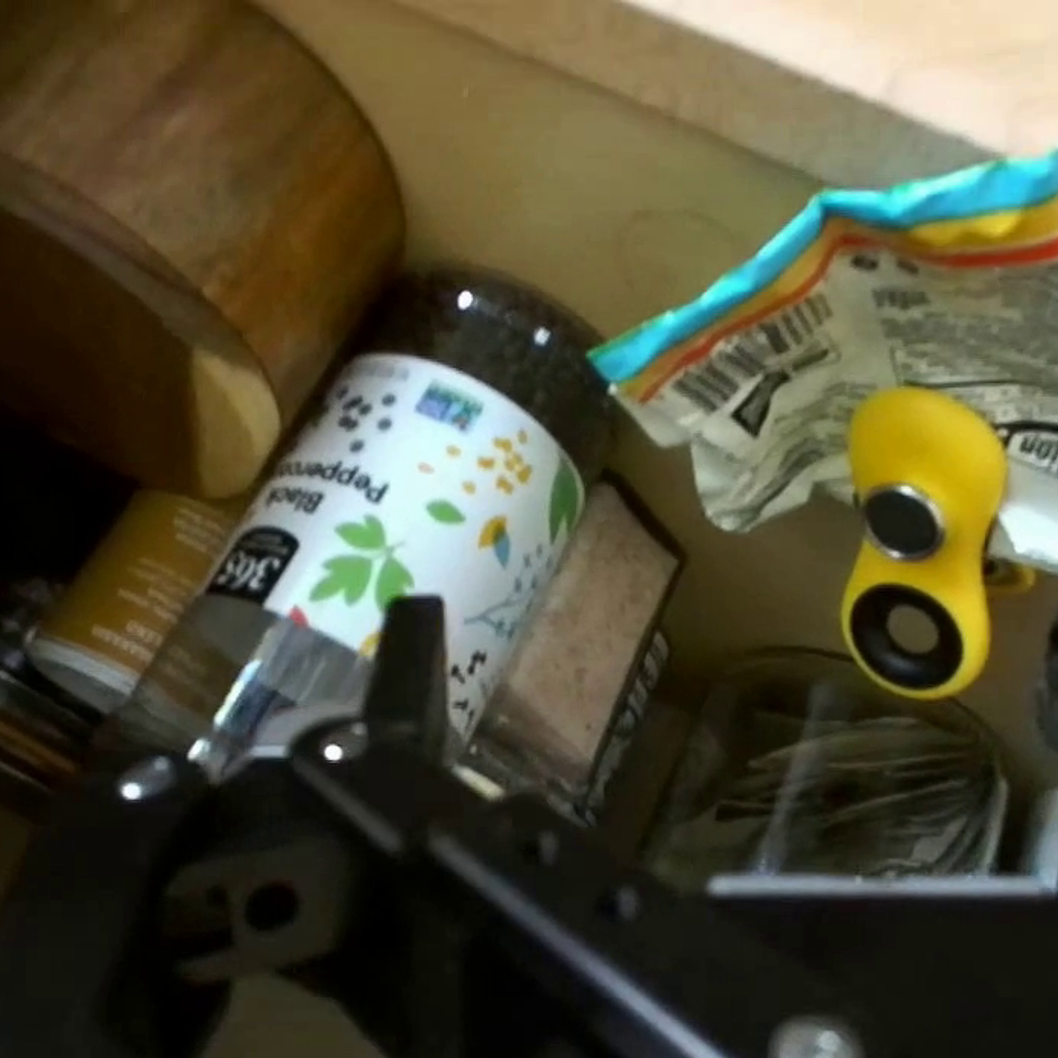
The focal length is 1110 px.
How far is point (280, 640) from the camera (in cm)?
21.2
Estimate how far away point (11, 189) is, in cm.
18.9
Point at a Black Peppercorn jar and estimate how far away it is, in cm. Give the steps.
Pixel: (418, 499)
Edge pixels: (268, 474), (519, 628)
Span in pixels = sqrt((519 - 268)**2 + (628 - 474)**2) = 294 px
Actual span ~ 6.2 cm
Distance from the camera = focal length * actual span / span in pixels = 1110 * 6.2 / 294 = 23.4 cm
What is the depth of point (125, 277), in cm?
19.4
